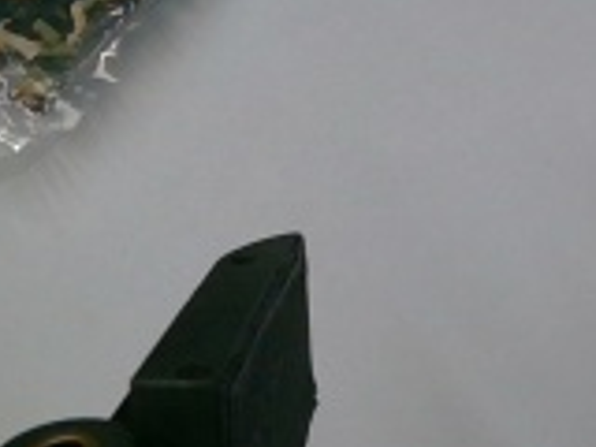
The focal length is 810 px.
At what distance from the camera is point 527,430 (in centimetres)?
19.3

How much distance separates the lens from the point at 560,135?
0.822 feet

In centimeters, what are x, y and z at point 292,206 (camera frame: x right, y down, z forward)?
(0.0, -0.5, 24.7)

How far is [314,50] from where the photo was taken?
29.2 centimetres

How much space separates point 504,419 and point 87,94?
17.8cm

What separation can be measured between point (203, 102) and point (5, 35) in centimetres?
7.0

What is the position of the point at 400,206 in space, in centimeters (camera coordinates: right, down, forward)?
(3.1, -0.5, 24.1)

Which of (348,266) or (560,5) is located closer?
(348,266)

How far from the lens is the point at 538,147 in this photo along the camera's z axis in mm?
249

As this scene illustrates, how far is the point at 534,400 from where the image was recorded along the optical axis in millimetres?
197

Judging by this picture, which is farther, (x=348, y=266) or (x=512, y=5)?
(x=512, y=5)

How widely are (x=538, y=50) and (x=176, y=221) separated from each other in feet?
0.45

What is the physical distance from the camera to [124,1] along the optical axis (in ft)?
0.98

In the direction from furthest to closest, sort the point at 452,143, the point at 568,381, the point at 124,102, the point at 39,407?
the point at 124,102
the point at 452,143
the point at 39,407
the point at 568,381

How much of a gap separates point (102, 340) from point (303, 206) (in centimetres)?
6.7

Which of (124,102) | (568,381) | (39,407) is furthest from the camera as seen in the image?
(124,102)

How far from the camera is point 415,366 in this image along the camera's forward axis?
0.21m

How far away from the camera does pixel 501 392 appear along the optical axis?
0.655 ft

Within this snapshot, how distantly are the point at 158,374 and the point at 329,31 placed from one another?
24.0 centimetres

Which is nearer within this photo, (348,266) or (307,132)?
(348,266)

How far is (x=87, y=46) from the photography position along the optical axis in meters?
0.29

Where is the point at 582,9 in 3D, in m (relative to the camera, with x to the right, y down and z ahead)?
(0.106, -0.080, 0.288)
